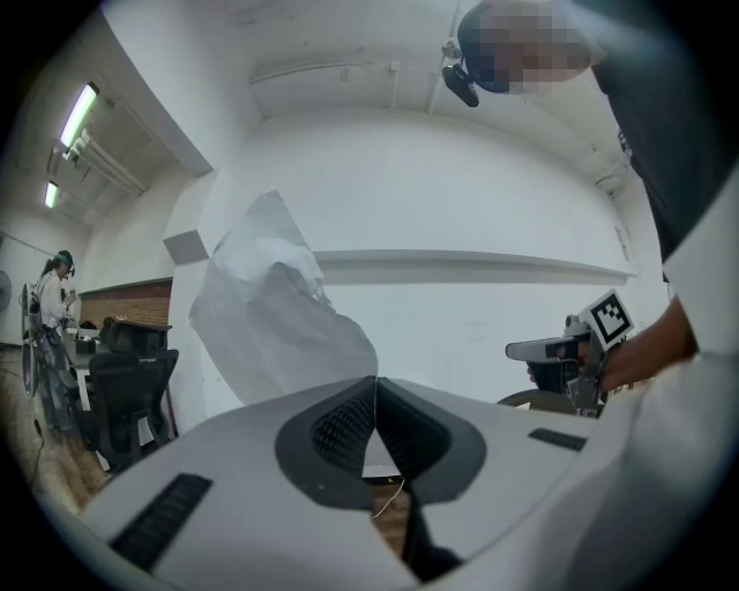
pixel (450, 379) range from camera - 93.5cm.
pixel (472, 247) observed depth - 92.4cm.
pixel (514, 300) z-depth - 102.7cm.
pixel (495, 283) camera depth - 104.5cm.
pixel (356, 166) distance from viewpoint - 102.0cm.
